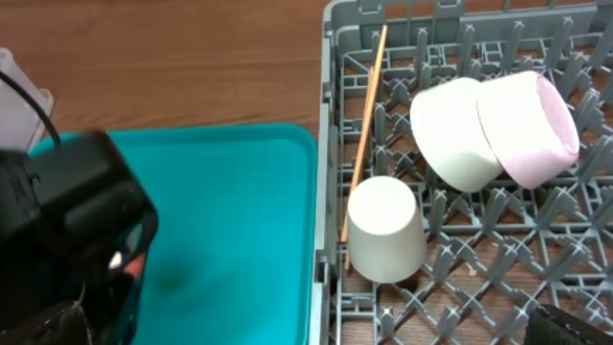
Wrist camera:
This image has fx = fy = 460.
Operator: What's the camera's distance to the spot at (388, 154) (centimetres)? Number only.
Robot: 50.5
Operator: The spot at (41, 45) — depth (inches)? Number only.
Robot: 30.4
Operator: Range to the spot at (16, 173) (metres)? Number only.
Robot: 0.265
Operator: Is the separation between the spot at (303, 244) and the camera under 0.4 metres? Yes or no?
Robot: No.
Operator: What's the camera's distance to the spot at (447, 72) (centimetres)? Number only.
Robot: 58.3
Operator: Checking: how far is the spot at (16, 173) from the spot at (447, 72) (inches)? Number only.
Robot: 19.3
